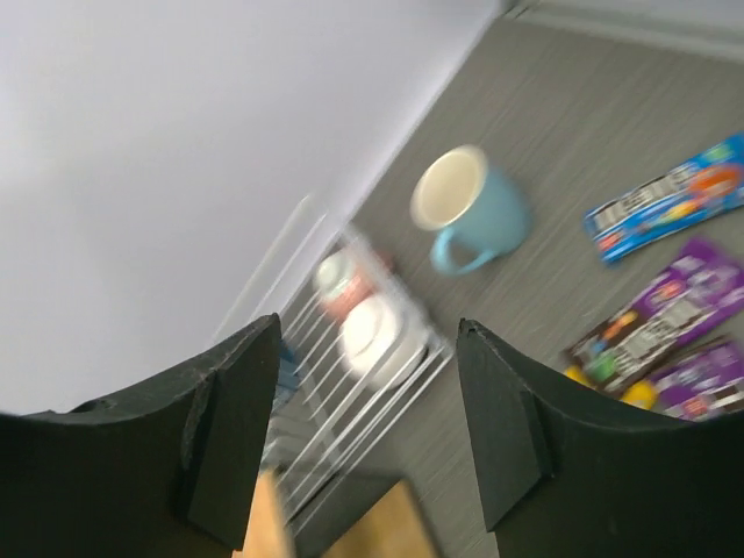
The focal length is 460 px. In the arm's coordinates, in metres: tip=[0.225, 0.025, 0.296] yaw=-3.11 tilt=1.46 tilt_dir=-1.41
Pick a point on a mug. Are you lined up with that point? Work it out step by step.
Mug: pixel (471, 221)
Where the gripper would land if lowered vertically: (670, 445)
Offset right in the picture: about -0.082 m
Offset up in the picture: about 0.195 m
Picture right, in the arm's axes = (cos(yaw), sin(yaw)) = (cos(-3.11), sin(-3.11)) = (-1.000, -0.032)
Picture up, in the arm's axes = (-sin(yaw), cos(yaw)) = (0.032, -1.000)
Move = offset right * picture right + offset up * picture up = -0.082 * (-1.000, -0.032) + 0.195 * (0.032, -1.000) = (0.088, -0.192) m
Target = tip + move = (0.225, 0.025) + (0.088, -0.192) = (0.313, -0.167) m
Length of the move = sqrt(0.088^2 + (-0.192)^2) = 0.211 m
Lined up (within 0.02 m)? 0.211 >= 0.02, so no
